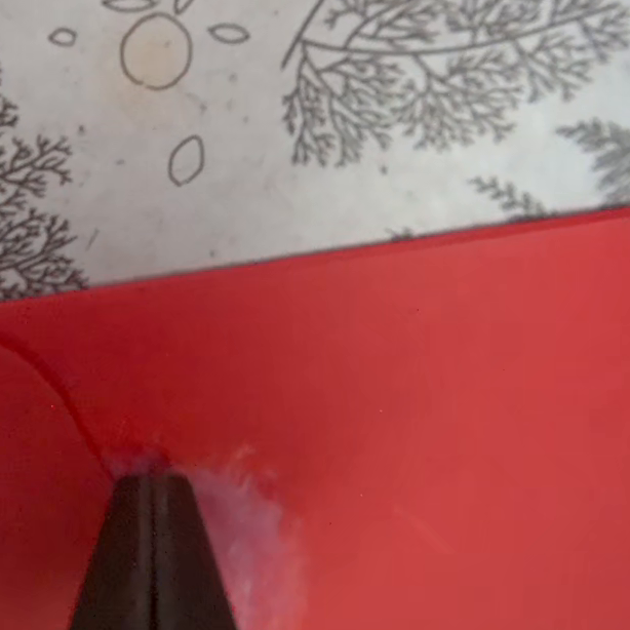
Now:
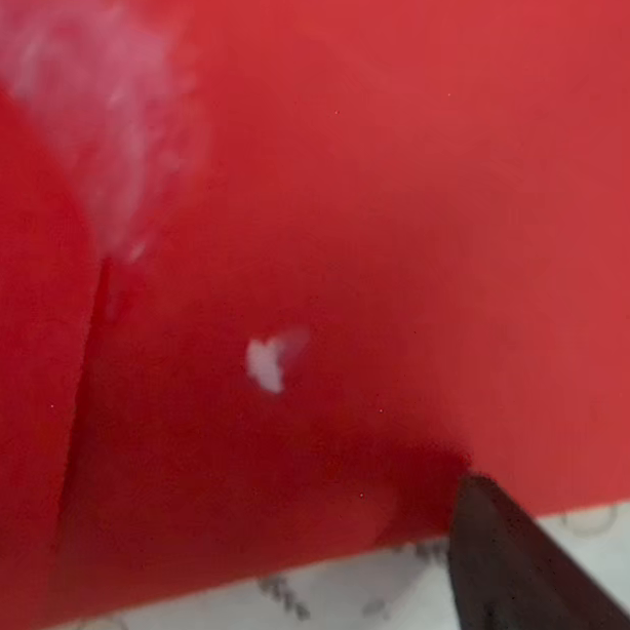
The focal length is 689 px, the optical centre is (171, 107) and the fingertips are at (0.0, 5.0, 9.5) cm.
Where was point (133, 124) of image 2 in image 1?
[246, 570]
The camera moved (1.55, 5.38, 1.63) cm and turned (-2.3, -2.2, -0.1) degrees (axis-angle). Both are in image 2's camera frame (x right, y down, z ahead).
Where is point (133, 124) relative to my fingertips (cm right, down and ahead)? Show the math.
Match in image 1: (246, 570)
Lens distortion: small
Corrected for the turn = (246, 570) rotated by (2.3, 2.2, 0.1) degrees = (270, 533)
Parallax in y = 533 - 124 = 409 px
Pixels from centre = 533 - 107 = 426 px
Depth = (focal length * move down - pixels from centre * move ahead) / parallax = (689 * 5.38 - 426 * 1.63) / 409 = (3706.82 - 694.38) / 409 = 3012.44 / 409 = 7.4 cm
Right of the camera = (x - centre x) * depth / focal length = (133 - 171) * 7.4 / 689 = -0.4 cm
Down from the camera = (y - centre y) * depth / focal length = (124 - 107) * 7.4 / 689 = 0.2 cm
From the fingertips = (right, down, depth) - fingertips = (-0.4, 0.2, 7.4) - (0.0, 5.0, 9.5) = (-0.4, -4.8, -2.1) cm
If I closed now, would that point be between the fingertips? no
